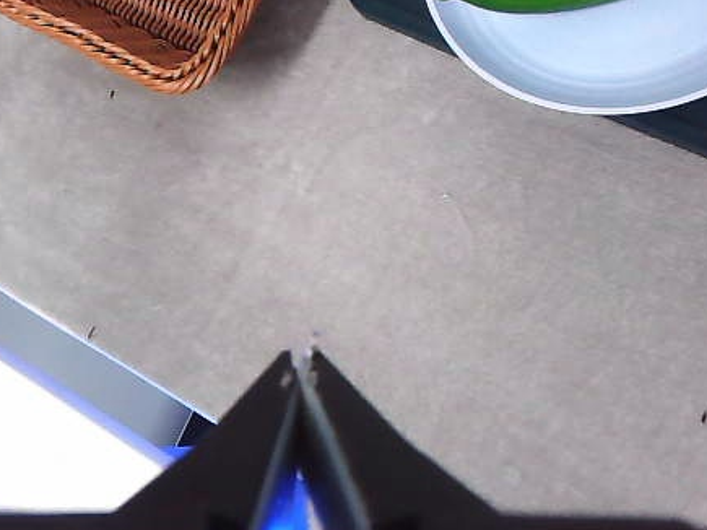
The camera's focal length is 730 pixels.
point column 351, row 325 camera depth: 41.5 cm
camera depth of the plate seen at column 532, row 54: 39.7 cm
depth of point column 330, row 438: 9.8 cm
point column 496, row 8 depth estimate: 39.4 cm
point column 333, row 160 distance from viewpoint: 42.7 cm
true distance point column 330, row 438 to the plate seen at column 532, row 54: 34.3 cm
